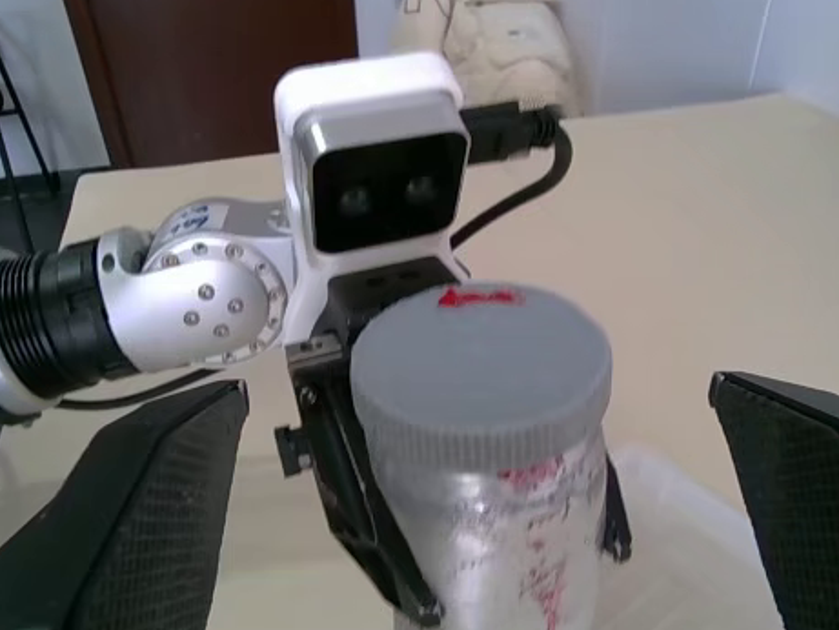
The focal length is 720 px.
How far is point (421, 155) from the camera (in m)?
0.183
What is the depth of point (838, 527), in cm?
7.5
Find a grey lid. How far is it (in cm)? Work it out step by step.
Location: (472, 374)
Opposite edges: (352, 376), (610, 376)
Size in pixels = 610 − 352 = 258 px
True size ≈ 4.8 cm
Distance from the camera = focal length × true size / size in pixels = 720 × 4.8 / 258 = 13.4 cm
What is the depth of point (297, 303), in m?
0.217
